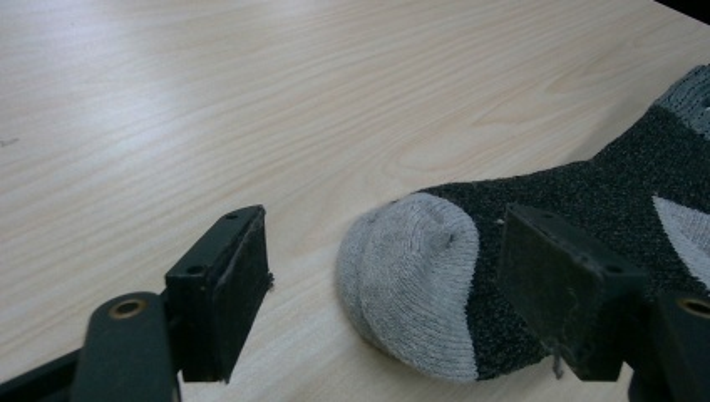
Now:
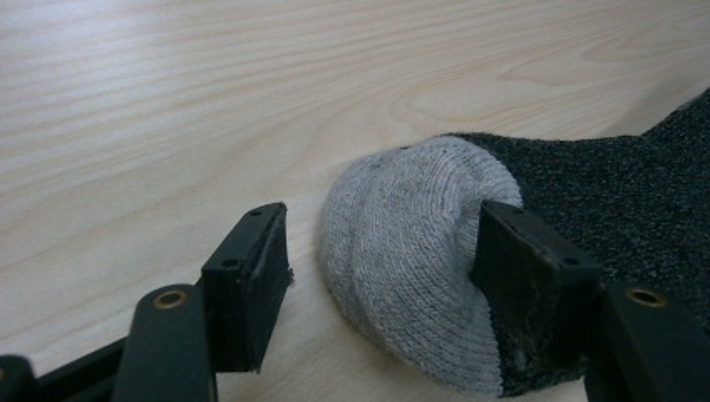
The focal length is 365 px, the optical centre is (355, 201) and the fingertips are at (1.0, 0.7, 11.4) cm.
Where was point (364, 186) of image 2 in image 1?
[363, 239]
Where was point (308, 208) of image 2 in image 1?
[327, 258]
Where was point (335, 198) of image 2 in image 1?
[344, 250]
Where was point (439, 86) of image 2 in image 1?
[422, 142]
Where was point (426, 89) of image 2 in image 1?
[411, 147]
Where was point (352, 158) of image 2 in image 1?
[356, 215]
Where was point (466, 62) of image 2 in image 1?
[443, 117]
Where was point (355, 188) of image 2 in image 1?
[358, 241]
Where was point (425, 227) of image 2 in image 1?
[401, 264]
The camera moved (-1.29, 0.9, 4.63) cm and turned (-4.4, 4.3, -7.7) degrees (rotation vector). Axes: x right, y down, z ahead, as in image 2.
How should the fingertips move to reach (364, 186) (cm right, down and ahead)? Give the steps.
Same point in image 1: (363, 239)
Lens distortion: small
With the camera's turn undone = (363, 239) rotated by (4.4, -4.3, 7.7) degrees = (332, 210)
Disparity in x = 332 - 364 = -32 px
Pixels from centre = 332 - 355 = -23 px
Depth = (focal length * move right - pixels from centre * move ahead) / disparity = (365 * (-1.29) - (-23) * 4.63) / (-32) = (-470.85 - (-106.49)) / (-32) = -364.36 / (-32) = 11.4 cm
Right of the camera = (x - centre x) * depth / focal length = (364 - 355) * 11.4 / 365 = 0.3 cm
Down from the camera = (y - centre y) * depth / focal length = (186 - 201) * 11.4 / 365 = -0.5 cm
From the fingertips = (right, down, depth) - fingertips = (0.3, -0.5, 11.4) - (1.0, 0.7, 11.4) = (-0.7, -1.2, 0.0) cm
Between the fingers? maybe
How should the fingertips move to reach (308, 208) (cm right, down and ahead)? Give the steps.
Same point in image 1: (327, 258)
Lens distortion: small
With the camera's turn undone = (327, 258) rotated by (4.4, -4.3, 7.7) degrees = (294, 224)
Disparity in y = 224 - 208 = 16 px
Pixels from centre = 224 - 201 = 23 px
Depth = (focal length * move down - pixels from centre * move ahead) / disparity = (365 * 0.9 - 23 * 4.63) / 16 = (328.5 - 106.49) / 16 = 222.01 / 16 = 13.9 cm
Right of the camera = (x - centre x) * depth / focal length = (308 - 355) * 13.9 / 365 = -1.8 cm
Down from the camera = (y - centre y) * depth / focal length = (208 - 201) * 13.9 / 365 = 0.3 cm
From the fingertips = (right, down, depth) - fingertips = (-1.8, 0.3, 13.9) - (1.0, 0.7, 11.4) = (-2.8, -0.4, 2.5) cm
Between the fingers? no
